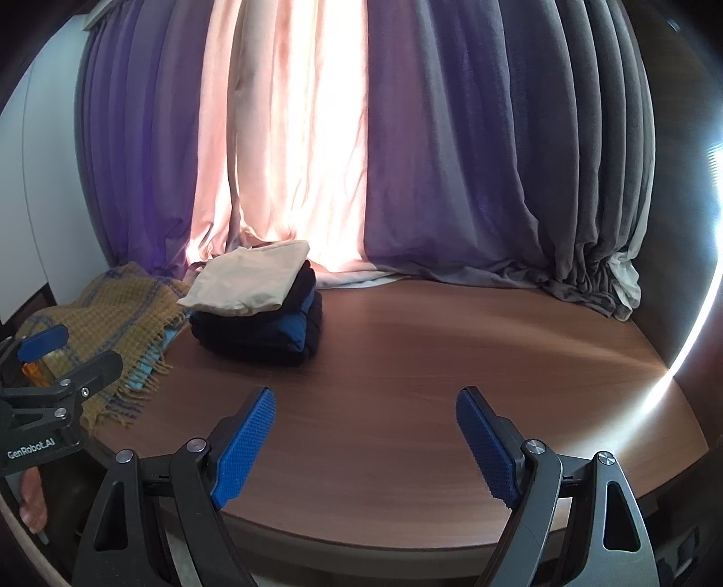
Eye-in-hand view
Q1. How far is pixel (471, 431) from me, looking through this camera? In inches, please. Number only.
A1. 3.8

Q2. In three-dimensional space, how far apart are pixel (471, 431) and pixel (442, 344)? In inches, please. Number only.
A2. 17.5

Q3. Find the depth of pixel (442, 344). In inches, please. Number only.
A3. 20.7

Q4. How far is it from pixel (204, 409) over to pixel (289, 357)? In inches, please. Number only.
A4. 7.1

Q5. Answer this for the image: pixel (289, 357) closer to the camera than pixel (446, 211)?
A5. yes

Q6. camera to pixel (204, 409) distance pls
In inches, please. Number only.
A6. 15.5

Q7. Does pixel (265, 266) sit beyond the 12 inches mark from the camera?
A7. yes

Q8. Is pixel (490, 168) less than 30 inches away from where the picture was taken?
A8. yes

